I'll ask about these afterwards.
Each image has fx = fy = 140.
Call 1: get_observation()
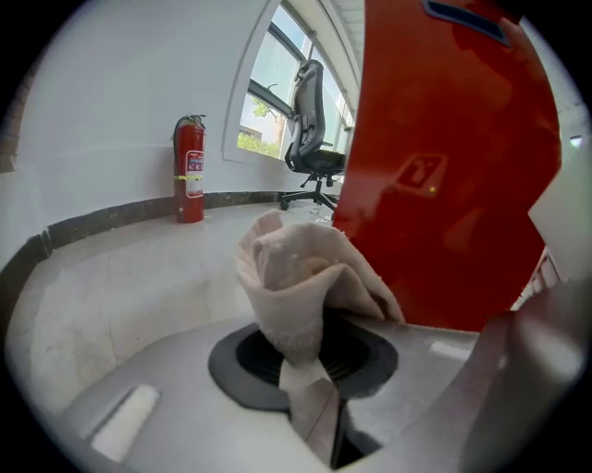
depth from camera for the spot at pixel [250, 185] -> ~95.2 centimetres
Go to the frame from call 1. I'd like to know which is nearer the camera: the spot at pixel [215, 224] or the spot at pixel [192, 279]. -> The spot at pixel [192, 279]
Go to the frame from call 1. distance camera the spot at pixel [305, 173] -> ~98.5 centimetres
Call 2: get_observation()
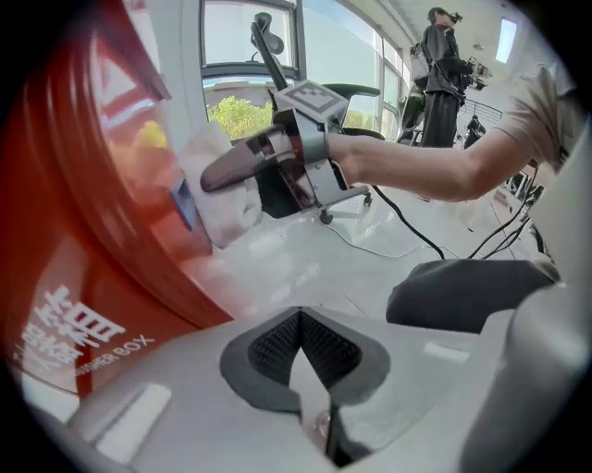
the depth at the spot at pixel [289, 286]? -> ~47.7 centimetres
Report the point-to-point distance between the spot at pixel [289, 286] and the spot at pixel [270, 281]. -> ~7.3 centimetres
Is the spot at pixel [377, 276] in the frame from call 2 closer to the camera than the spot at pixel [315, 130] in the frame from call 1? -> Yes
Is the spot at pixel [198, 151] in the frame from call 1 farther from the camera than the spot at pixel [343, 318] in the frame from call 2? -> Yes
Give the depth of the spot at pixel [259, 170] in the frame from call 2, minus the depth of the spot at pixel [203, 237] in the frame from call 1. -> -29.8 centimetres
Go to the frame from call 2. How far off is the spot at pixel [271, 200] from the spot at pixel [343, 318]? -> ~14.6 centimetres
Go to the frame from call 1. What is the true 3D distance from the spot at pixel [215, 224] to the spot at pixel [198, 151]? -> ~31.2 centimetres
